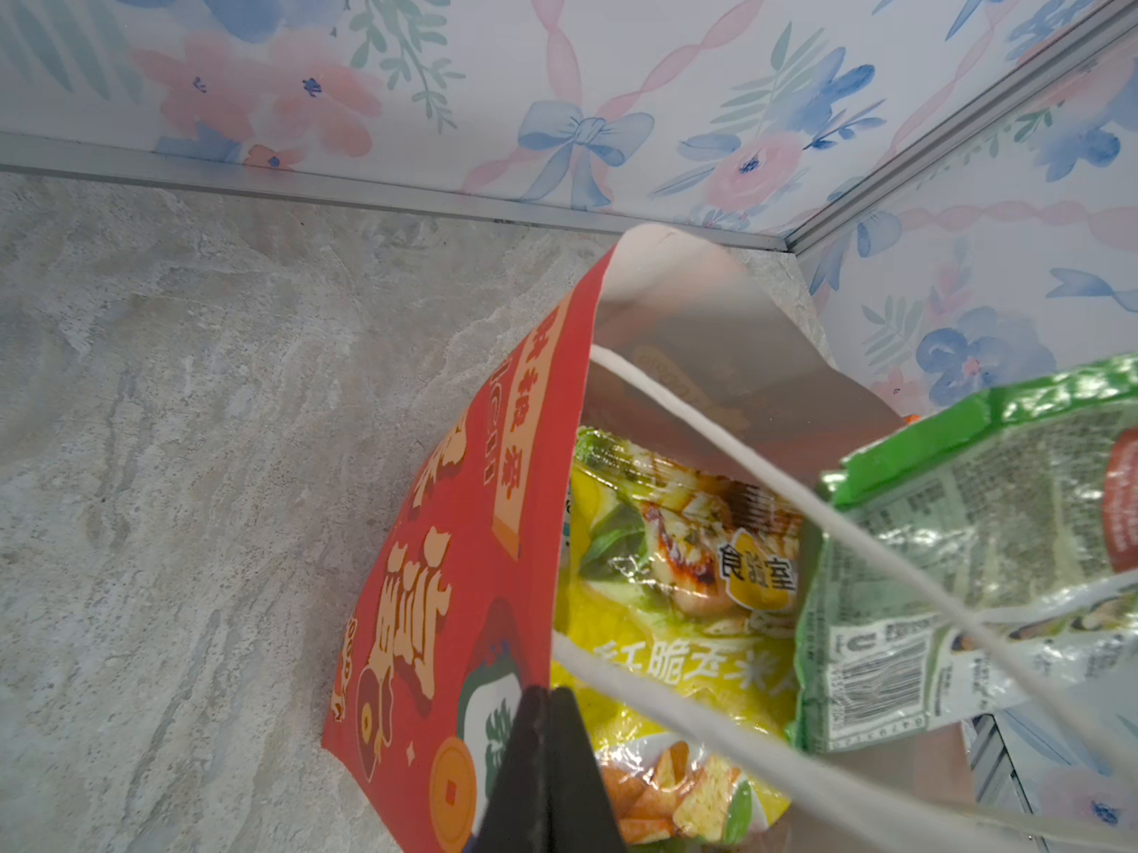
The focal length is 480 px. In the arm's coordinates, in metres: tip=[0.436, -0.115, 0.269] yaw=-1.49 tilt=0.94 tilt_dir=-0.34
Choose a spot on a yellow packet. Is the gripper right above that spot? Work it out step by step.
Yellow packet: pixel (665, 635)
Going straight down, the gripper lands at: (474, 694)
Gap right in the image ≈ 0.058 m
Gap up in the image ≈ 0.013 m
Image right, in the arm's axes = (cos(yaw), sin(yaw)) = (cos(-1.49), sin(-1.49)) = (0.081, -0.997)
Image up, in the arm's axes = (-sin(yaw), cos(yaw)) = (0.997, 0.081)
Move = gap right · image right + gap up · image up = 0.058 · (0.081, -0.997) + 0.013 · (0.997, 0.081) = (0.018, -0.057) m
New position = tip + move = (0.436, -0.115) + (0.018, -0.057) = (0.454, -0.172) m
Distance to move = √(0.018² + (-0.057)²) = 0.060 m
Lined up (within 0.02 m)? 0.060 ≥ 0.02, so no
